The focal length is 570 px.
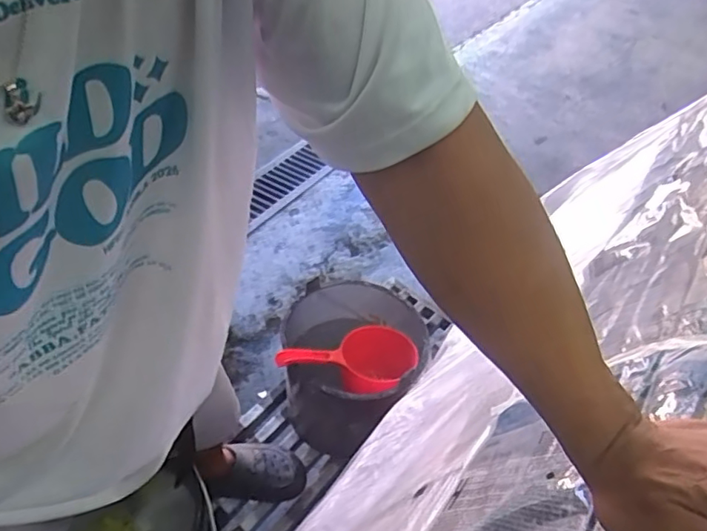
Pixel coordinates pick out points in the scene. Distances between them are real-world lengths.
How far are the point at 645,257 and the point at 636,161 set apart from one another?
2.174 ft

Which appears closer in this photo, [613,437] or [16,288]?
[16,288]

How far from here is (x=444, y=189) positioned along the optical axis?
31.9 centimetres

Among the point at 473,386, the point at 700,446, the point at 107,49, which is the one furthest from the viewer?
the point at 473,386

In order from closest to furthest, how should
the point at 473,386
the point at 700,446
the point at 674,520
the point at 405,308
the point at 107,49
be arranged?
the point at 107,49, the point at 674,520, the point at 700,446, the point at 473,386, the point at 405,308

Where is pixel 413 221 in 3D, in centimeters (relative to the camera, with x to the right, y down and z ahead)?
(3.6, -2.6, 33.7)

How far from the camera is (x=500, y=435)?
1.782 ft

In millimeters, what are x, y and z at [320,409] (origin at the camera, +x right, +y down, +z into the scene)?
(-69, 299, 1187)

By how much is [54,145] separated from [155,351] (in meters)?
0.206

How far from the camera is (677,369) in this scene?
42.0 centimetres

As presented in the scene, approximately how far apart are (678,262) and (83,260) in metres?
0.536

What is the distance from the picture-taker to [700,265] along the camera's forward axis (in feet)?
1.732

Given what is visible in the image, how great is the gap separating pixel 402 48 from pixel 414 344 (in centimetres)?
98.5

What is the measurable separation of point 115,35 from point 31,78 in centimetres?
3.8

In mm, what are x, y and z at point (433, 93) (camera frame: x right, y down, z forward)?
(42, -91, 301)

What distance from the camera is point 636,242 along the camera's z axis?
69.8cm

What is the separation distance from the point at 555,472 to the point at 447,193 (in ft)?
0.766

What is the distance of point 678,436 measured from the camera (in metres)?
0.325

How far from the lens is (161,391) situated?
426mm

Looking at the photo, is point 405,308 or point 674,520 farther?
point 405,308

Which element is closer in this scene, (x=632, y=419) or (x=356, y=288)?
(x=632, y=419)

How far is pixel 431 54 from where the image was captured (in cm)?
29.9

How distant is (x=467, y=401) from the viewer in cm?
72.8
